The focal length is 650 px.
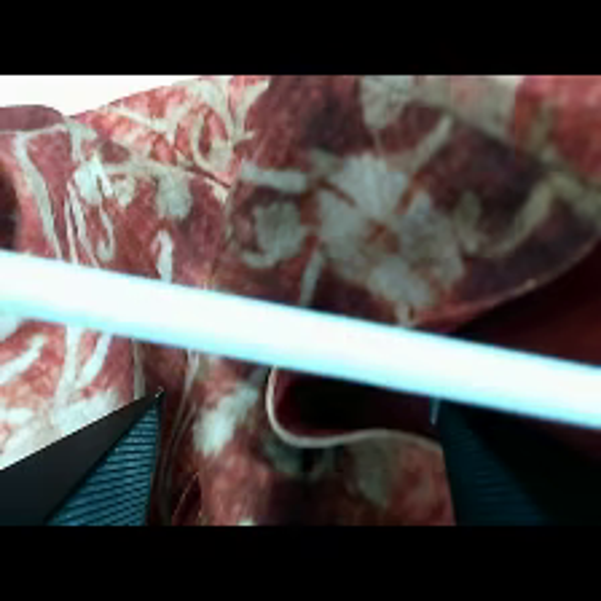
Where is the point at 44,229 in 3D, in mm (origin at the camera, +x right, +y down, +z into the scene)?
(-64, -22, 175)

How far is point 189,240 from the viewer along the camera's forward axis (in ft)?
0.871

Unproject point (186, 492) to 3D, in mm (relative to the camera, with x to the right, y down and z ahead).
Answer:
(-34, 66, 236)

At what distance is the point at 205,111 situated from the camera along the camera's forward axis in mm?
265

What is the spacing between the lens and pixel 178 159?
0.260 meters

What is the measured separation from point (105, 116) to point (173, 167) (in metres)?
0.032

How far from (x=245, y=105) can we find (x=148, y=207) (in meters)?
0.064

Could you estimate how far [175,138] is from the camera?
10.17 inches

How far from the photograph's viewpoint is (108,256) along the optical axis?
0.684 ft

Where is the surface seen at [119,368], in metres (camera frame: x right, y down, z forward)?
(-0.049, 0.018, 0.196)

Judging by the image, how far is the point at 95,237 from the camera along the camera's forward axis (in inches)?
7.93

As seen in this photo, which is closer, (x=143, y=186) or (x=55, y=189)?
(x=55, y=189)

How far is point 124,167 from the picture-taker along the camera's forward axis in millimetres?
245

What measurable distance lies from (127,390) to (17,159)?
7.5 cm

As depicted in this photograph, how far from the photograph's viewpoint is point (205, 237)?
0.270 metres

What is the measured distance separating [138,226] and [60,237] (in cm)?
7.0

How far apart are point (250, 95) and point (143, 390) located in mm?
137

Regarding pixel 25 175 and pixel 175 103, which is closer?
pixel 25 175

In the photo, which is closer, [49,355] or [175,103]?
[49,355]

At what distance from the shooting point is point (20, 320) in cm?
17.0

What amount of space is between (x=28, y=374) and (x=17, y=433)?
2.0 cm
